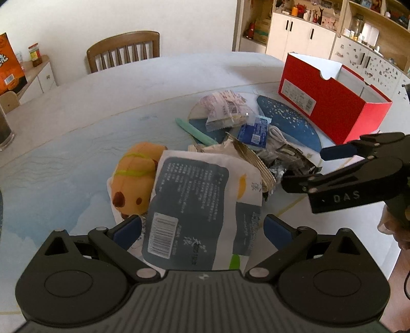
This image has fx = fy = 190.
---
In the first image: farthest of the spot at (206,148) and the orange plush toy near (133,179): The spot at (206,148)
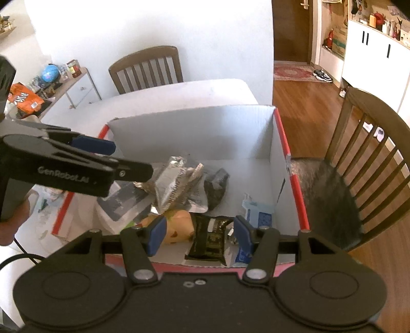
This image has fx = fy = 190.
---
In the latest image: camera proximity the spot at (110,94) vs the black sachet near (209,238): The black sachet near (209,238)
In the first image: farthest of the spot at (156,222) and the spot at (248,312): The spot at (156,222)
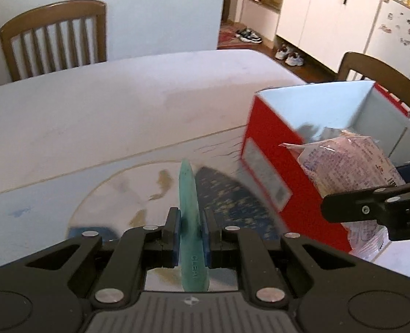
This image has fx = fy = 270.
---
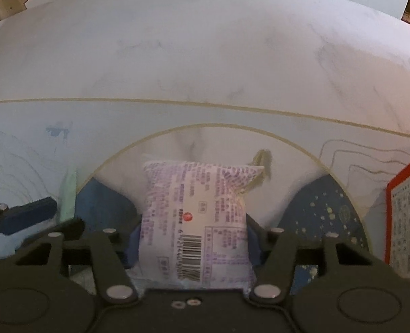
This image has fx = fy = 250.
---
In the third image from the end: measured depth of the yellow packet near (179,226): 0.233m
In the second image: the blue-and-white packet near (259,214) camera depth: 0.247m
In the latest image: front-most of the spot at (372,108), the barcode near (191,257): The barcode near (191,257)
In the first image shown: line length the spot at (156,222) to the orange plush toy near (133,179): 0.045m
